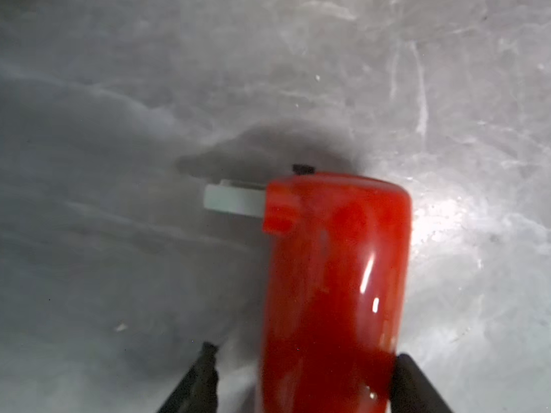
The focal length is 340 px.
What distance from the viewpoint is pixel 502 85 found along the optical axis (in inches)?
3.91

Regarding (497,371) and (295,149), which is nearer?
(295,149)

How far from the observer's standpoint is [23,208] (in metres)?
0.102

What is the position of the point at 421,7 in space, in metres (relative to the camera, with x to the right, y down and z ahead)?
(0.044, -0.056, 0.093)

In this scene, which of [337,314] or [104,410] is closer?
[337,314]

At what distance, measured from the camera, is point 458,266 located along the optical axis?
112mm

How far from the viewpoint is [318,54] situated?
0.095m

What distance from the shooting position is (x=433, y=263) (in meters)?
0.112

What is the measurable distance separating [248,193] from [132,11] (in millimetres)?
56

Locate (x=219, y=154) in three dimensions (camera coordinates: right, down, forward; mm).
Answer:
(-16, -15, 101)

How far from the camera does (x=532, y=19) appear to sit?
0.312 feet

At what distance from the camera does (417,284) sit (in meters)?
0.113

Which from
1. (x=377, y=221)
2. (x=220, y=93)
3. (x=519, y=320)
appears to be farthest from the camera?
(x=519, y=320)

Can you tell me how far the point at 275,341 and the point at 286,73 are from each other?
68 millimetres

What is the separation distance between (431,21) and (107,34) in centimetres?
9.3

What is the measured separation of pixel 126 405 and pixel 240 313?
45 mm

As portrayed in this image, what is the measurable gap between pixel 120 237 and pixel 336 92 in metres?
0.075

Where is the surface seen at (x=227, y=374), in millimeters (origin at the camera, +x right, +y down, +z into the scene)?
(-15, 51, 116)

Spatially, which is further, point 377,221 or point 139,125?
point 139,125

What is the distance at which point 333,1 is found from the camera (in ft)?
0.303

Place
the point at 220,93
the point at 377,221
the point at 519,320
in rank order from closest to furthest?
the point at 377,221 < the point at 220,93 < the point at 519,320

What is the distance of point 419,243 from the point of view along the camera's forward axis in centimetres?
11.0
